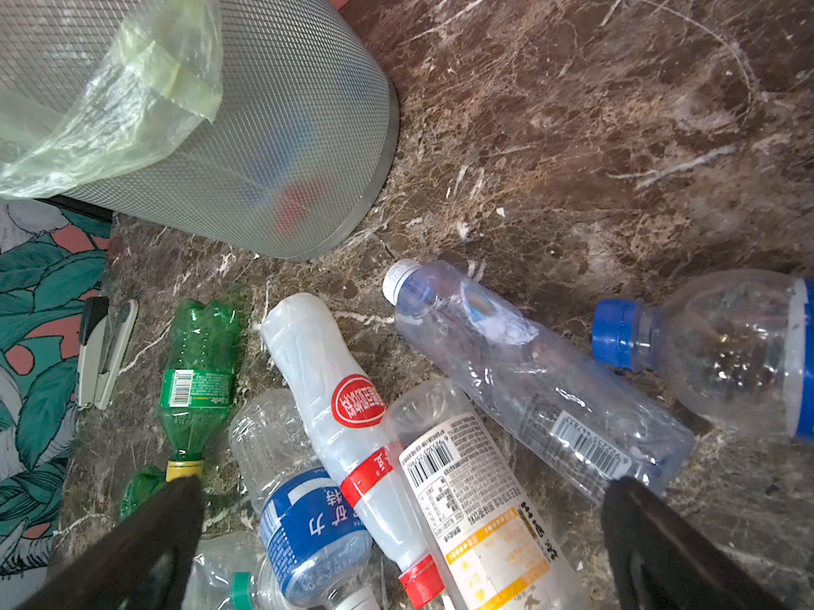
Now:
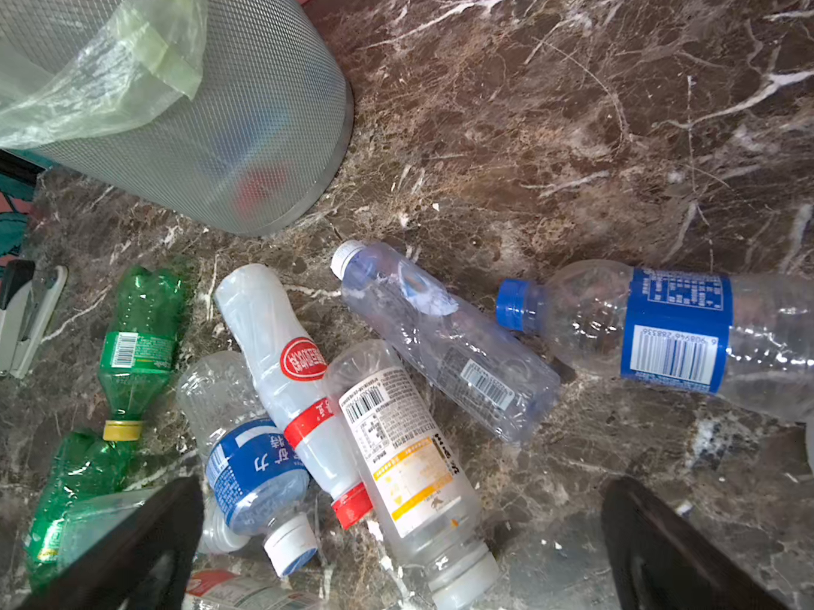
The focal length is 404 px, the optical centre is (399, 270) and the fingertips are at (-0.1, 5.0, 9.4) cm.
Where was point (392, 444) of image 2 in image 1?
[467, 518]
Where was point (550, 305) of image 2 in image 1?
[671, 335]
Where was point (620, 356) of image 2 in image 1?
[796, 412]
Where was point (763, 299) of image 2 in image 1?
out of view
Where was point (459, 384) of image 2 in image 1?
[549, 442]
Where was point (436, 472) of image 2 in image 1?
[527, 558]
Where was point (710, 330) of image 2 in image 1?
out of view
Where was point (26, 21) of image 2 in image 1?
[28, 60]
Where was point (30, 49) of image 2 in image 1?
[37, 90]
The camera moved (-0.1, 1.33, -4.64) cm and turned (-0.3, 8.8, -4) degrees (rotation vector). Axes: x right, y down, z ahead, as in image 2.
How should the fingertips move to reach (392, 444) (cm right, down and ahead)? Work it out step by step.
Same point in image 1: (467, 518)
Lens distortion: small
Corrected for the turn = (467, 518) rotated by (0.3, -8.8, 4) degrees = (387, 514)
Disparity in y = 514 - 444 = 70 px
Pixels from centre = 514 - 270 = 244 px
Depth = (focal length * move down - pixels from centre * move ahead) / disparity = (404 * 1.33 - 244 * (-4.64)) / 70 = (537.32 - (-1132.16)) / 70 = 1669.48 / 70 = 23.8 cm
Right of the camera: about -0.4 cm
Down from the camera: about 9.6 cm
From the fingertips = (right, down, depth) - fingertips = (-0.4, 9.6, 23.8) - (-0.1, 5.0, 9.4) = (-0.3, 4.6, 14.4) cm
If I closed now, would that point be between the fingertips? no
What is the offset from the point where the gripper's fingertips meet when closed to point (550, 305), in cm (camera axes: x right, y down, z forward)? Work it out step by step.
Same point in image 1: (671, 335)
Lens distortion: small
Corrected for the turn = (671, 335) rotated by (0.3, -8.8, 4) degrees = (584, 343)
Disparity in y = 343 - 305 = 38 px
Pixels from centre = 343 - 270 = 73 px
Depth = (focal length * move down - pixels from centre * move ahead) / disparity = (404 * 1.33 - 73 * (-4.64)) / 38 = (537.32 - (-338.72)) / 38 = 876.04 / 38 = 23.1 cm
Right of the camera = (x - centre x) * depth / focal length = (550 - 399) * 23.1 / 404 = 8.6 cm
Down from the camera = (y - centre y) * depth / focal length = (305 - 270) * 23.1 / 404 = 2.0 cm
From the fingertips = (right, down, depth) - fingertips = (8.6, 2.0, 23.1) - (-0.1, 5.0, 9.4) = (8.7, -3.0, 13.7) cm
If I closed now, would that point be between the fingertips? no
